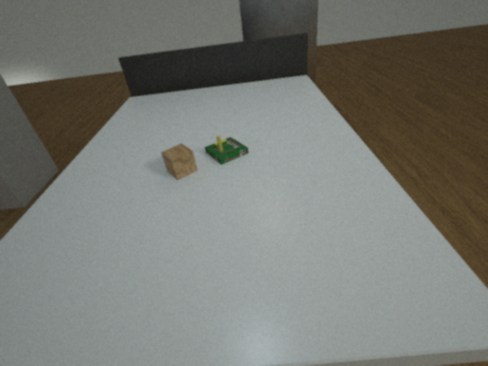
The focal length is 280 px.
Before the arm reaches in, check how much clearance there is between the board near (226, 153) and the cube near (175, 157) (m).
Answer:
0.04
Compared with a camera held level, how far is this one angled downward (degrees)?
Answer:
36
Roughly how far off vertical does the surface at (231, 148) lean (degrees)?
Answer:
89
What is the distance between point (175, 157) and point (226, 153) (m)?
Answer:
0.10
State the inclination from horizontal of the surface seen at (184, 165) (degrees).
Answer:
90
